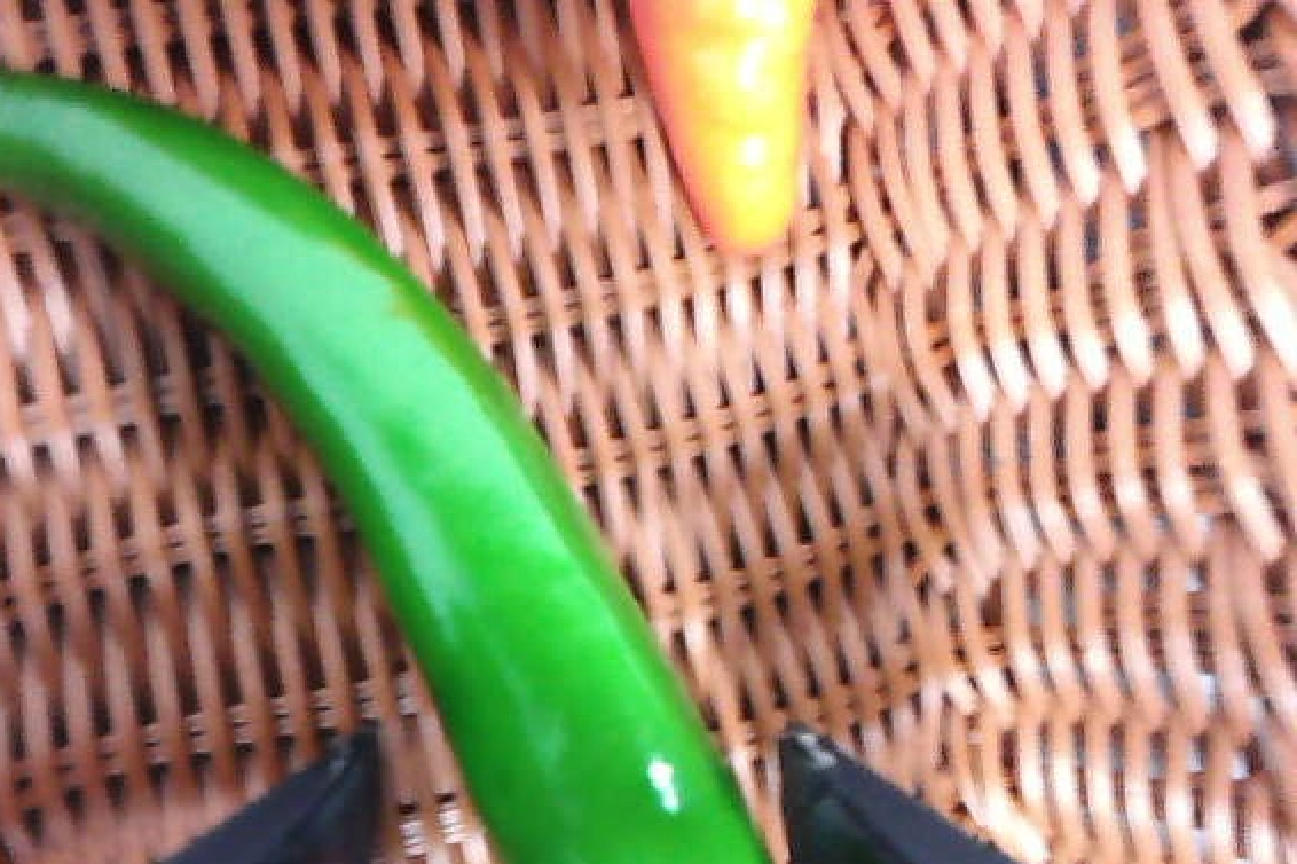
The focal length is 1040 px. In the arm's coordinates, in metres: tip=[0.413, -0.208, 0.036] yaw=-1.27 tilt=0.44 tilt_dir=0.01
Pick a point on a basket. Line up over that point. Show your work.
Basket: pixel (1025, 459)
Spot straight below the gripper: (579, 761)
Gap right in the picture ≈ 0.058 m
Gap up in the picture ≈ 0.038 m
Picture right, in the arm's axes = (cos(yaw), sin(yaw)) = (cos(-1.27), sin(-1.27)) = (0.296, -0.955)
Picture up, in the arm's axes = (-sin(yaw), cos(yaw)) = (0.955, 0.296)
Move = gap right · picture right + gap up · picture up = 0.058 · (0.296, -0.955) + 0.038 · (0.955, 0.296) = (0.053, -0.044) m
Goal = tip + move = (0.413, -0.208) + (0.053, -0.044) = (0.466, -0.252) m
Length of the move = √(0.053² + (-0.044)²) = 0.069 m
Lined up already (within 0.02 m)? 0.069 ≥ 0.02, so no
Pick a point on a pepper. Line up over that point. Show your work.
Pepper: pixel (493, 599)
Spot straight below the gripper: (579, 761)
Gap right in the picture ≈ -0.011 m
Gap up in the picture ≈ 0.020 m
Picture right, in the arm's axes = (cos(yaw), sin(yaw)) = (cos(-1.27), sin(-1.27)) = (0.296, -0.955)
Picture up, in the arm's axes = (-sin(yaw), cos(yaw)) = (0.955, 0.296)
Move = gap right · picture right + gap up · picture up = -0.011 · (0.296, -0.955) + 0.020 · (0.955, 0.296) = (0.016, 0.016) m
Goal = tip + move = (0.413, -0.208) + (0.016, 0.016) = (0.429, -0.192) m
Length of the move = √(0.016² + 0.016²) = 0.023 m
Lined up already (within 0.02 m)? 0.023 ≥ 0.02, so no
